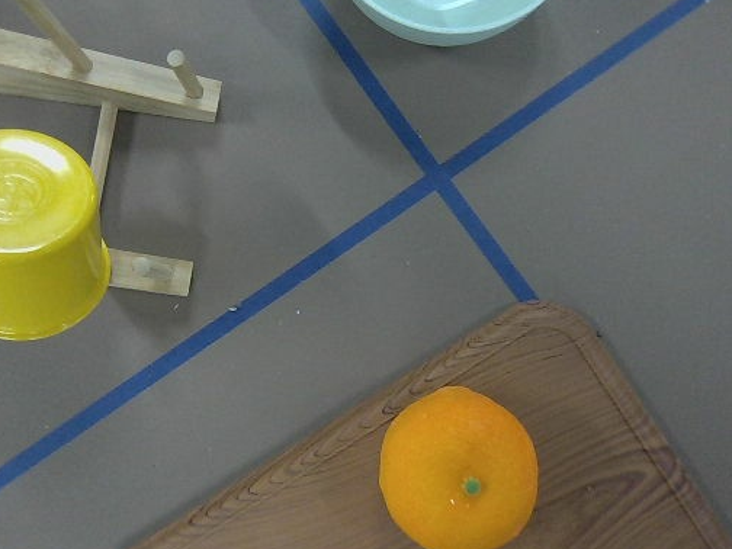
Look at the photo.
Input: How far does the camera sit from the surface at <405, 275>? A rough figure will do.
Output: 15 inches
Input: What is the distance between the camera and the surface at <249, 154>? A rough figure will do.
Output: 15 inches
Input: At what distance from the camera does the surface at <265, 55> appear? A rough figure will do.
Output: 15 inches
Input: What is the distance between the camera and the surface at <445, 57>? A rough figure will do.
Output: 15 inches
